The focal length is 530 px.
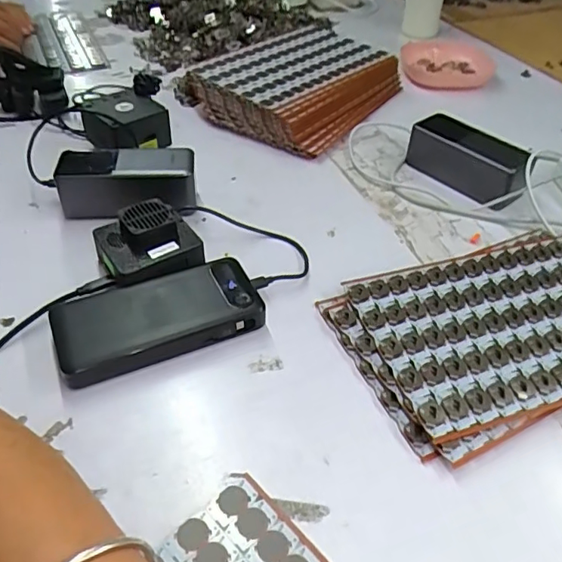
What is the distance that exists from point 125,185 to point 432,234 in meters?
0.311

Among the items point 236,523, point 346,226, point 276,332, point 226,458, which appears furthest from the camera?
point 346,226

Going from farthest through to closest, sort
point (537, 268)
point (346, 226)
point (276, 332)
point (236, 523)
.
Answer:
point (346, 226) > point (537, 268) > point (276, 332) > point (236, 523)

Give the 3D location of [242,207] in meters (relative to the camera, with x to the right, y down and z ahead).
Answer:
(-0.042, -0.080, 0.579)

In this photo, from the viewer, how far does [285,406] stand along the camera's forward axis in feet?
1.264

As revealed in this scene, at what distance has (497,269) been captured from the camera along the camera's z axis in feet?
1.581

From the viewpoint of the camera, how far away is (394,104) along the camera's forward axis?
811mm

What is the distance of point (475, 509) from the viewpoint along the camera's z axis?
33.2 cm

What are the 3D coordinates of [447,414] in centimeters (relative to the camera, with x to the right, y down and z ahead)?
(11.4, 9.1, 36.4)

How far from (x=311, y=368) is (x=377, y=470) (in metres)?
0.093

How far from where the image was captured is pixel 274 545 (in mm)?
311

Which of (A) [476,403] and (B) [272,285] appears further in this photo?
(B) [272,285]

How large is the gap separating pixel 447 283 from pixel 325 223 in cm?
14.6

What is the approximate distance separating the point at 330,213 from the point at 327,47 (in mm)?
437

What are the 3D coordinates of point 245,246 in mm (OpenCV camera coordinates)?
(-34, -33, 517)

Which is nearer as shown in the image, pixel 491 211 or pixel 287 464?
pixel 287 464

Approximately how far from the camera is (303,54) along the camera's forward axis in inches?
32.58

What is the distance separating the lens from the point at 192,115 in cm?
72.6

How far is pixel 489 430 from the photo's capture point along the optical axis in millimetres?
363

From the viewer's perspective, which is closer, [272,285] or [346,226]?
[272,285]

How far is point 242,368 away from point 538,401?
8.45 inches

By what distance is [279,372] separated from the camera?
0.407 meters

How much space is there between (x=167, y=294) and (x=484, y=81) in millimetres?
709
